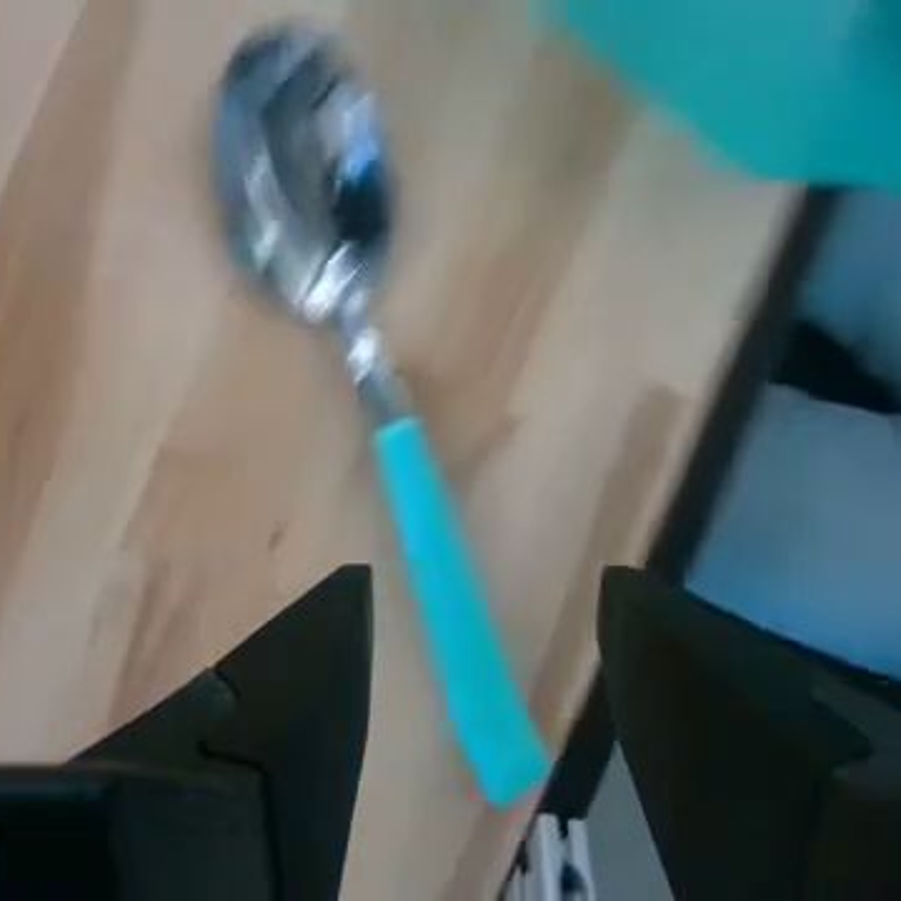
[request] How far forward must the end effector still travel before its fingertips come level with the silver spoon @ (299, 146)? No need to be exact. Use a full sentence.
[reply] For the fingertips to be even with the silver spoon @ (299, 146), the arm must advance 9 centimeters.
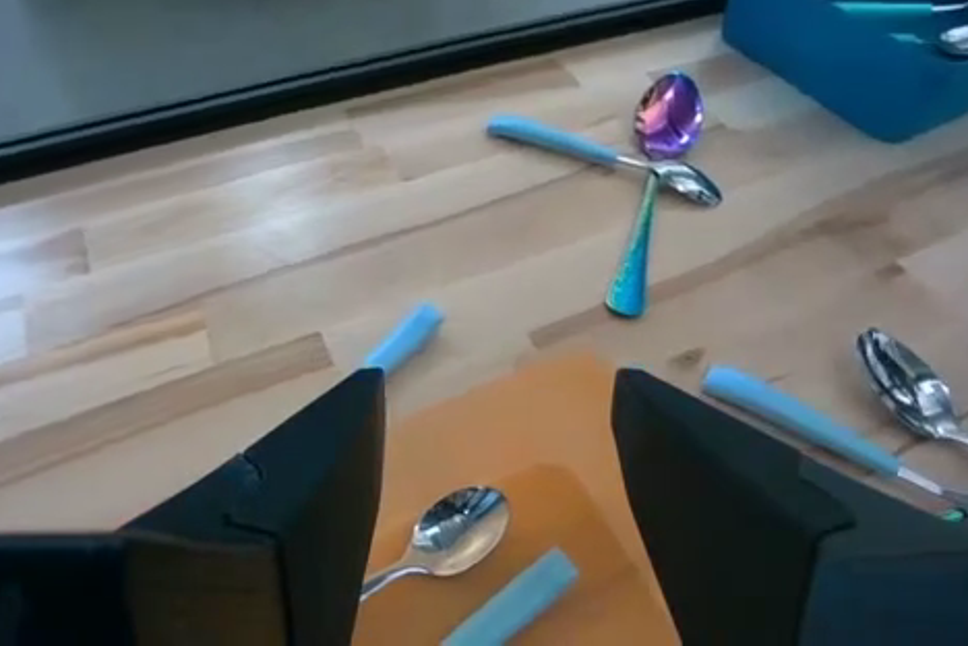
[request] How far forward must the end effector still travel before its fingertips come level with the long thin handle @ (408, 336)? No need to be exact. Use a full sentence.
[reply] For the fingertips to be even with the long thin handle @ (408, 336), the arm must advance 20 centimeters.
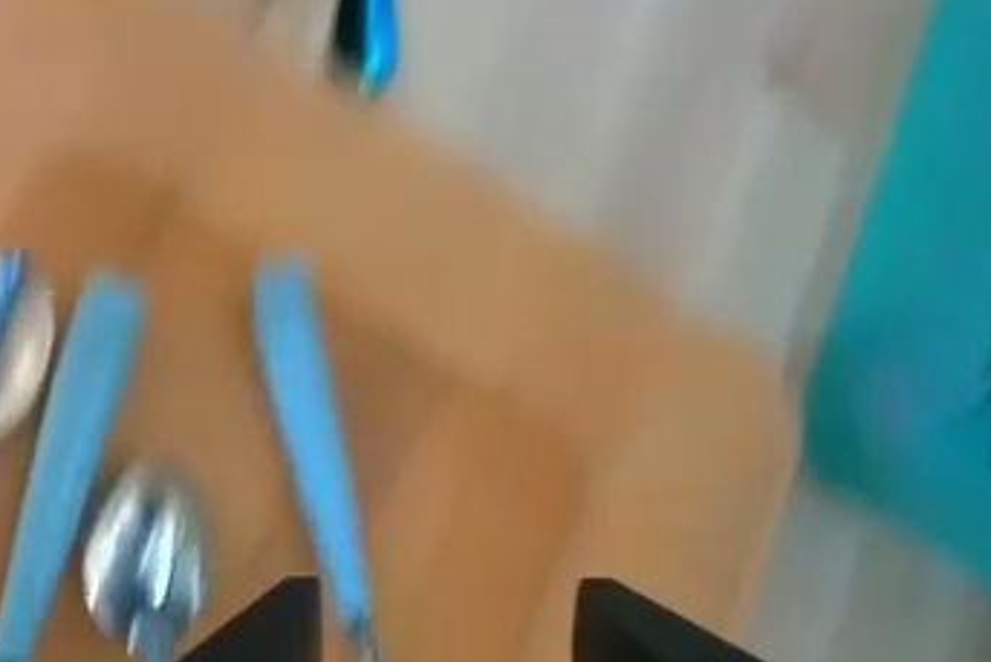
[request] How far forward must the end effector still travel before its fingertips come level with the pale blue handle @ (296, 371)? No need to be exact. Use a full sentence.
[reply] For the fingertips to be even with the pale blue handle @ (296, 371), the arm must advance 13 centimeters.
